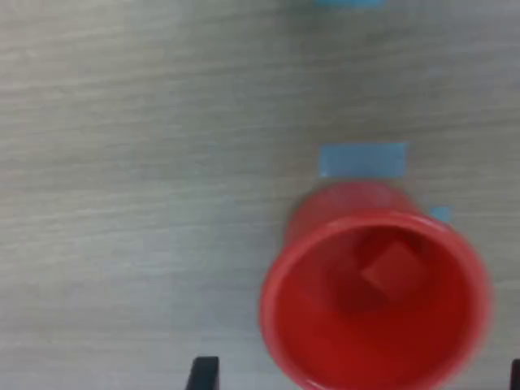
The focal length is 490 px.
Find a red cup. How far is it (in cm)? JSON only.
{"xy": [376, 296], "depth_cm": 28.2}
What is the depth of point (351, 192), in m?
0.240
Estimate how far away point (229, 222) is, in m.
0.280
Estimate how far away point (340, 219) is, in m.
0.197
